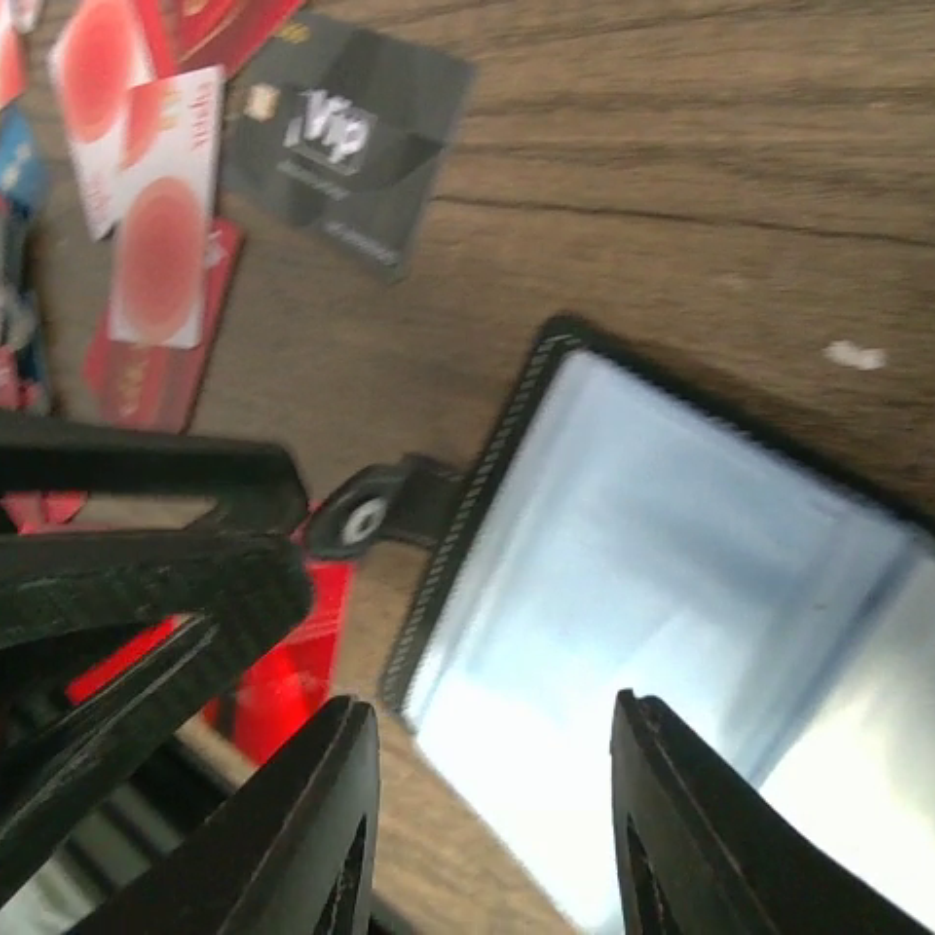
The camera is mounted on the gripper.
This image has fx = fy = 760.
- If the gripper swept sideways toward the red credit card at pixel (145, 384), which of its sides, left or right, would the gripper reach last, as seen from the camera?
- Left.
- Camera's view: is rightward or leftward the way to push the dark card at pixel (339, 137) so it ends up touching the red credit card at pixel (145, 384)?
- Leftward.
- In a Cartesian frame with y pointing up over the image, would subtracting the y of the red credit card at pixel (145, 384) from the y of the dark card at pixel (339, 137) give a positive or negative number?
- Positive.
